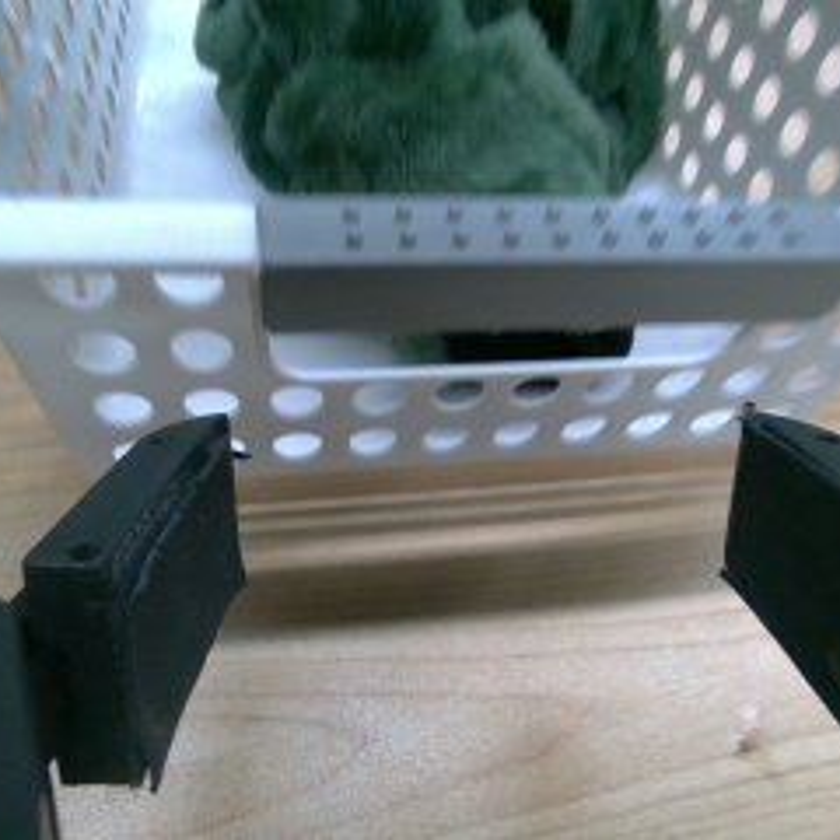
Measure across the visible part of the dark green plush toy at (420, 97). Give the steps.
Real size ≈ 12.3 cm
Opposite edges: (218, 97), (659, 97)
Size in the image = 659 - 218 = 441 px
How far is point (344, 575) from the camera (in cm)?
15.0
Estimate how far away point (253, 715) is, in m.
0.13
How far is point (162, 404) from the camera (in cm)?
10.9
